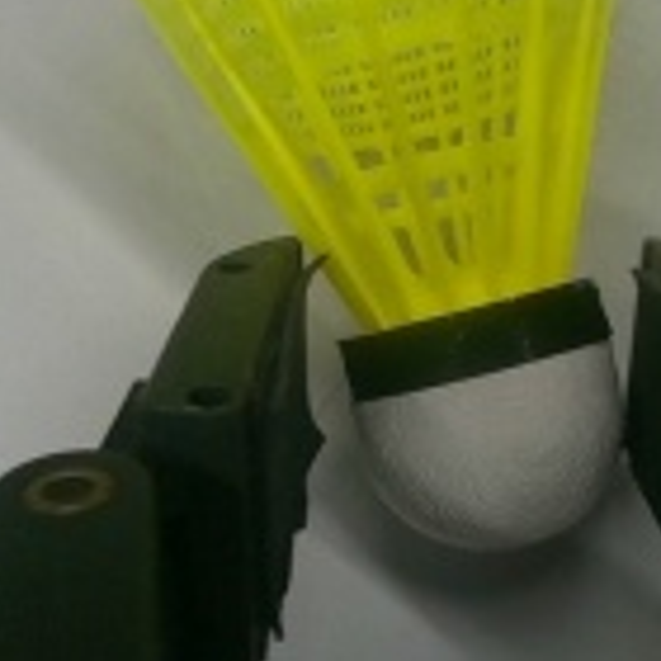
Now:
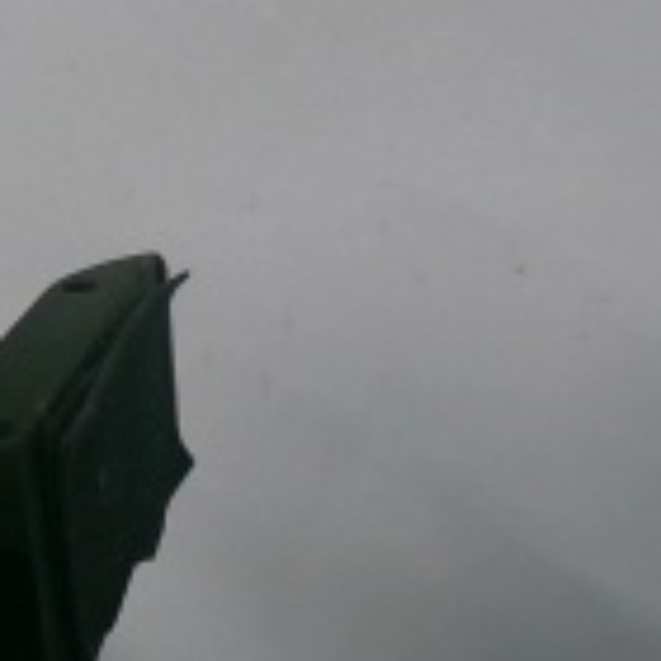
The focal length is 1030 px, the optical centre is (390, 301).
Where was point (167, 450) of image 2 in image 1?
on the gripper
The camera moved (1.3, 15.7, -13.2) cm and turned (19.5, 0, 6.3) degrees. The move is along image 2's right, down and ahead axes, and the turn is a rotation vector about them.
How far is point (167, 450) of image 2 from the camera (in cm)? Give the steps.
In image 1: it moves with the camera, so can't triangulate
Depth ≈ 9.9 cm
